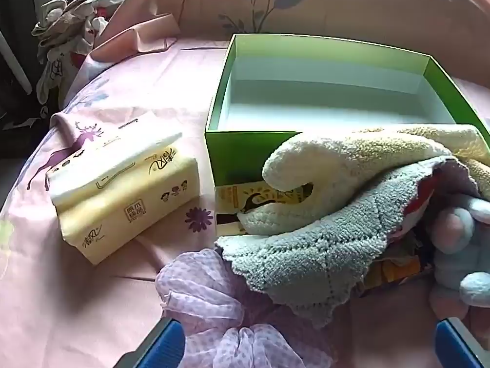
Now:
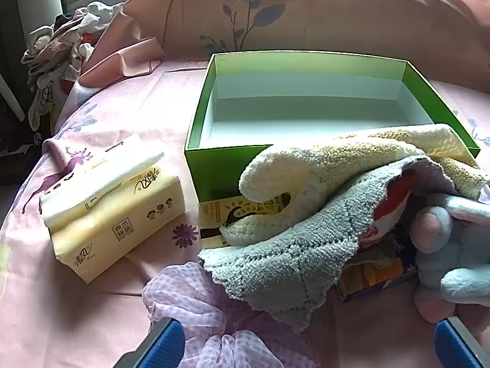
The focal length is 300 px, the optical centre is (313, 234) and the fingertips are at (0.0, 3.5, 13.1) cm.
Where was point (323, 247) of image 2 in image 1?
[352, 243]
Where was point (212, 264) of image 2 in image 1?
[232, 253]
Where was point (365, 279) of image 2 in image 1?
[384, 276]
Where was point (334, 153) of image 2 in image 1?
[366, 147]
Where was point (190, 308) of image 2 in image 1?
[207, 298]
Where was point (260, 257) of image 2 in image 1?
[284, 250]
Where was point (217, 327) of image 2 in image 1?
[235, 320]
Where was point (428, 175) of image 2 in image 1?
[454, 176]
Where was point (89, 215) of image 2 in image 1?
[100, 195]
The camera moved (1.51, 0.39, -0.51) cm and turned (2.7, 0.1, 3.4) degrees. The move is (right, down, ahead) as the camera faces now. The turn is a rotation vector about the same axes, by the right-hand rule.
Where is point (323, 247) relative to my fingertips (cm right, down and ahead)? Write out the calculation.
In image 1: (352, 243)
Lens distortion: small
Corrected for the turn = (352, 243) rotated by (-2.7, -0.1, -3.4) degrees = (352, 255)
Shift in x = 352 - 323 = 29 px
Pixels from centre = 352 - 313 = 39 px
Depth = (focal length * move right - pixels from centre * move ahead) / shift = (300 * 1.51 - 39 * (-0.51)) / 29 = (453 - (-19.89)) / 29 = 472.89 / 29 = 16.3 cm
Right of the camera = (x - centre x) * depth / focal length = (323 - 313) * 16.3 / 300 = 0.5 cm
Down from the camera = (y - centre y) * depth / focal length = (247 - 234) * 16.3 / 300 = 0.7 cm
Offset = (right, down, depth) - fingertips = (0.5, 0.7, 16.3) - (0.0, 3.5, 13.1) = (0.5, -2.8, 3.2) cm
Between the fingers? no
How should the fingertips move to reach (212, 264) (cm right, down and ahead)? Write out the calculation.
In image 1: (232, 253)
Lens distortion: too large to triangulate
Depth by eye ≈ 17.6 cm
Right of the camera ≈ -6.2 cm
Down from the camera ≈ 1.8 cm
Offset = (right, down, depth) - fingertips = (-6.2, 1.8, 17.6) - (0.0, 3.5, 13.1) = (-6.2, -1.7, 4.5) cm
Between the fingers? no
